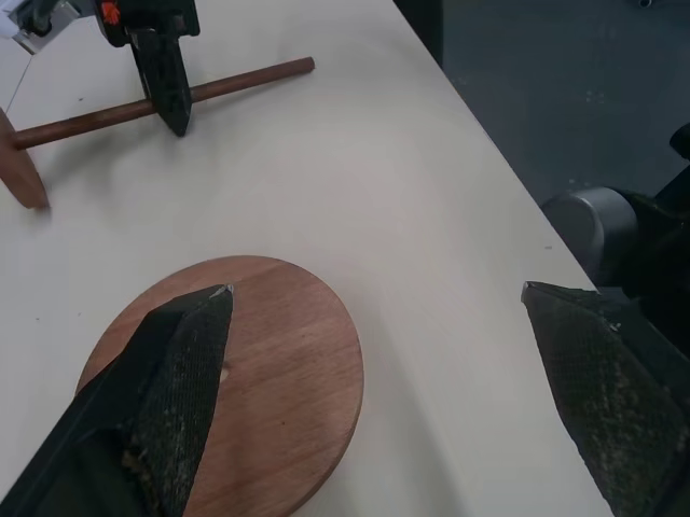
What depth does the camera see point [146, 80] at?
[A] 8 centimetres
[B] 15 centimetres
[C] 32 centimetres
C
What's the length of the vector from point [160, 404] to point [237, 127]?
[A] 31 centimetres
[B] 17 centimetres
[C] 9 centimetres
A
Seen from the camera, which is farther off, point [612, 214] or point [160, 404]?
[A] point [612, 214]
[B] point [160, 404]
A
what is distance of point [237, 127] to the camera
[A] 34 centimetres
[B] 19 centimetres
A
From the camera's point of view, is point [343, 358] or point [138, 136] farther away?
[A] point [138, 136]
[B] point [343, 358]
A
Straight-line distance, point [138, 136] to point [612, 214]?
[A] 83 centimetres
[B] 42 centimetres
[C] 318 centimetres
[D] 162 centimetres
B
